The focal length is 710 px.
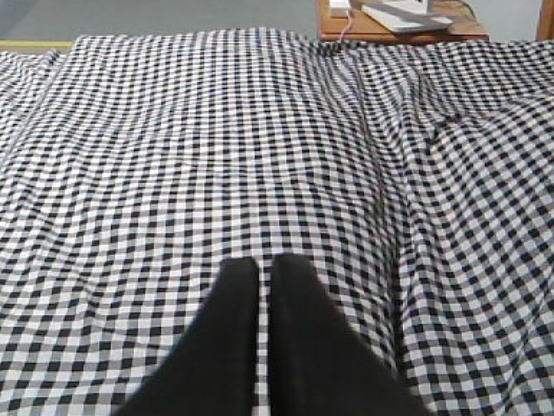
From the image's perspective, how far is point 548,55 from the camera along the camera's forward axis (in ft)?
4.621

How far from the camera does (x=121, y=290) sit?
2.338 feet

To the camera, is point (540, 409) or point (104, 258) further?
point (104, 258)

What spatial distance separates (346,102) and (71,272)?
587mm

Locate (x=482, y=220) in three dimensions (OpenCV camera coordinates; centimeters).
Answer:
(24.0, 1.4, 84.7)

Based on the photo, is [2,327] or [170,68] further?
[170,68]

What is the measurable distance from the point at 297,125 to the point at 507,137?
285 millimetres

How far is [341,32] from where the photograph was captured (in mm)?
1680

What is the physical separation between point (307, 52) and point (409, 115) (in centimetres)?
31.0

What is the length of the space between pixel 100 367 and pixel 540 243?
18.22 inches

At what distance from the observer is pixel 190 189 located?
0.874 metres

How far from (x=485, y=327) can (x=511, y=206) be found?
156mm

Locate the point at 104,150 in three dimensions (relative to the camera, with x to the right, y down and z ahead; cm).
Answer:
(-24.1, -8.1, 99.5)

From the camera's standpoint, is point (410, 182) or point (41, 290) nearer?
point (41, 290)

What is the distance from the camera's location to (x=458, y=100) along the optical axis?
4.046 feet

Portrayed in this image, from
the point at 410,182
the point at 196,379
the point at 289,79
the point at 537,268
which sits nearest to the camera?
the point at 196,379

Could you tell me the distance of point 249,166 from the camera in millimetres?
920

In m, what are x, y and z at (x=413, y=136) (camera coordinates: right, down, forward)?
(0.199, -0.105, 1.037)

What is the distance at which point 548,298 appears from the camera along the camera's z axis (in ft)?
2.382

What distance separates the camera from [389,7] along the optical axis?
1806mm

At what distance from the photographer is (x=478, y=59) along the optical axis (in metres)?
1.403

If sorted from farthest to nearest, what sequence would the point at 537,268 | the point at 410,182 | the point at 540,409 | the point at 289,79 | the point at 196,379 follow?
the point at 289,79
the point at 410,182
the point at 537,268
the point at 540,409
the point at 196,379
